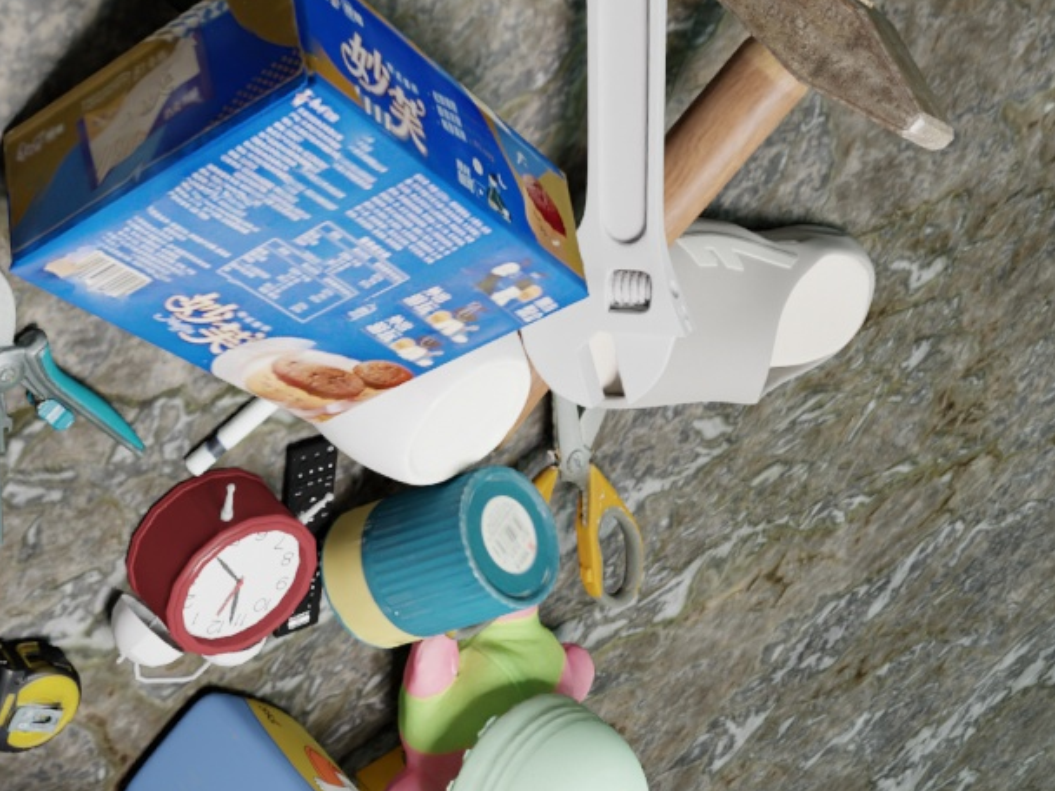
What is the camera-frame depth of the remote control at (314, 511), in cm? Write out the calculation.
Opposite edges: (311, 437), (295, 632)
Physical span across the view ≈ 11.0 cm
Span in pixels = √((311 − 295)² + (632 − 437)²) = 196 px
Focal length ≈ 1590 px
Distance = focal length × physical span ÷ span in pixels = 1590 × 11.0 ÷ 196 = 89.2 cm
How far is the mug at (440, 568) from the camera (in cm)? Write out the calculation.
Opposite edges: (325, 592), (556, 524)
Physical span across the view ≈ 13.2 cm
Span in pixels = √((556 − 325)² + (592 − 524)²) = 241 px
Distance = focal length × physical span ÷ span in pixels = 1590 × 13.2 ÷ 241 = 87.1 cm
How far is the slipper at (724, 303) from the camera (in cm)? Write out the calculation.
Opposite edges: (577, 403), (851, 237)
Physical span across the view ≈ 18.7 cm
Span in pixels = √((851 − 577)² + (403 − 237)²) = 320 px
Distance = focal length × physical span ÷ span in pixels = 1590 × 18.7 ÷ 320 = 92.9 cm
